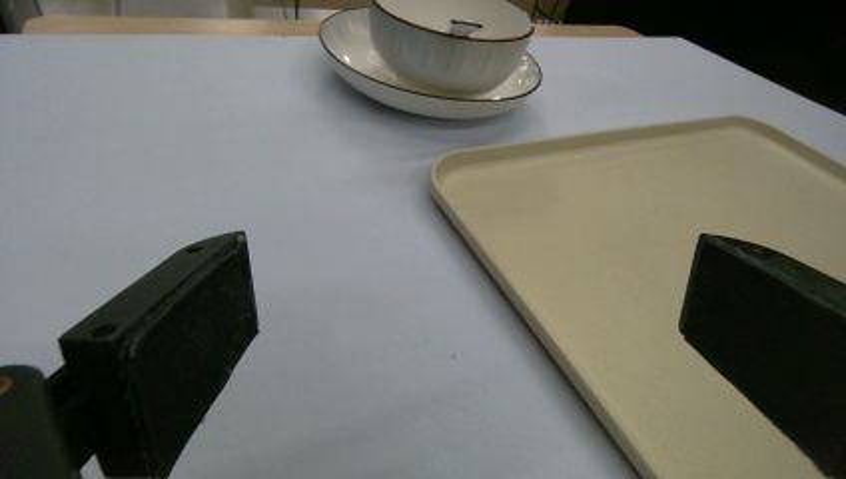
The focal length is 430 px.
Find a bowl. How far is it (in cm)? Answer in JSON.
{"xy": [449, 44], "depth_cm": 26.5}
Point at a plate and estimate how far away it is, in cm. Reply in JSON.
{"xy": [386, 84], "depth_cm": 28.5}
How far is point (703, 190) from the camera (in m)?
0.32
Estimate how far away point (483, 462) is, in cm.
15.6
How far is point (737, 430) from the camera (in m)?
0.18
